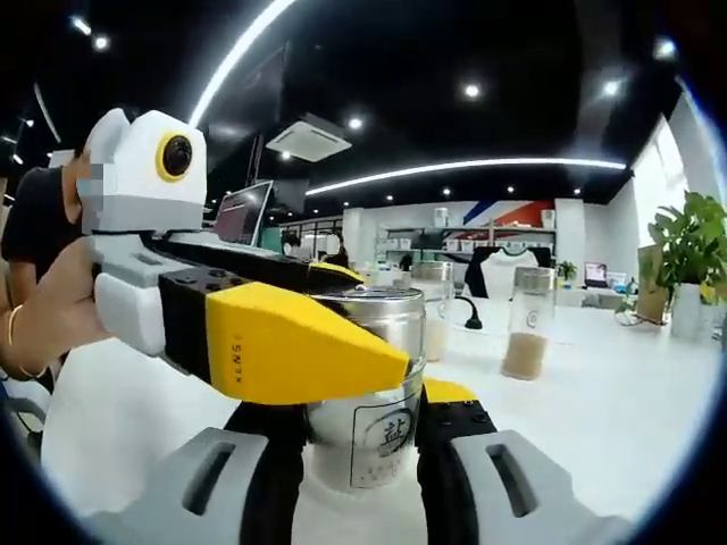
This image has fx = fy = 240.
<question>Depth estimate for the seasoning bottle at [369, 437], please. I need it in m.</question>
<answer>around 0.07 meters</answer>
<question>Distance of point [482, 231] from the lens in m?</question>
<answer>around 4.61 meters</answer>
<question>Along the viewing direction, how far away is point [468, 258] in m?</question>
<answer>around 4.73 meters</answer>
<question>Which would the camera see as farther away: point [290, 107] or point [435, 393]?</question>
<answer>point [290, 107]</answer>
